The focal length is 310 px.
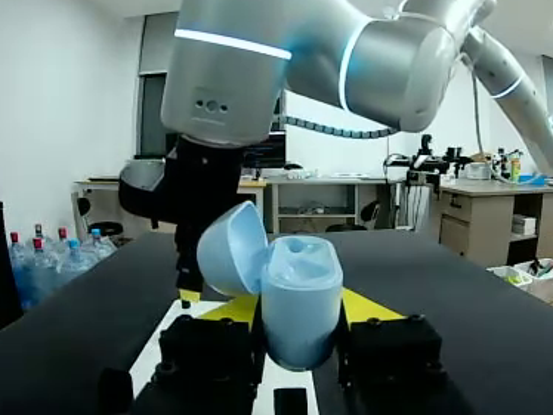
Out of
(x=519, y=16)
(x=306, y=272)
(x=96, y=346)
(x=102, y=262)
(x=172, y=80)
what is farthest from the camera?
(x=519, y=16)

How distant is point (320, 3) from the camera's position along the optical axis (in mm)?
207

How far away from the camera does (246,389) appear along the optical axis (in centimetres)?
7.2

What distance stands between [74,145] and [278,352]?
2779mm

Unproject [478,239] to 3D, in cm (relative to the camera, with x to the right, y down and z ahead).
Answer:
(123.6, 23.4, 163.1)

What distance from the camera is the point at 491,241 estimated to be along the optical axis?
64.18 inches

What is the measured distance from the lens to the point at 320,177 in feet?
8.321

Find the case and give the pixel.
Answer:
[302, 309]

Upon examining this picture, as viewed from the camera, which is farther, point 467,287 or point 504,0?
point 504,0

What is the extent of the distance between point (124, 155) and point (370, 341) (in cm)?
321.7

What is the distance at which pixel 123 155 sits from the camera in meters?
2.844

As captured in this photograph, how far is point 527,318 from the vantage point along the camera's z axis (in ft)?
0.883

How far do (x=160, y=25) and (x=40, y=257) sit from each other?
2.571 m

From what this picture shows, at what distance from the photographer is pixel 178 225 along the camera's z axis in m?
0.273

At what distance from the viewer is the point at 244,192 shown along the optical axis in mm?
2229

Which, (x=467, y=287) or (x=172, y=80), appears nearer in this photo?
(x=172, y=80)

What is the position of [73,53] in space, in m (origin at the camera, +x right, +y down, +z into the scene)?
(-1.773, -1.235, 1.999)

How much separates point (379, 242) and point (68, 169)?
2.489 m
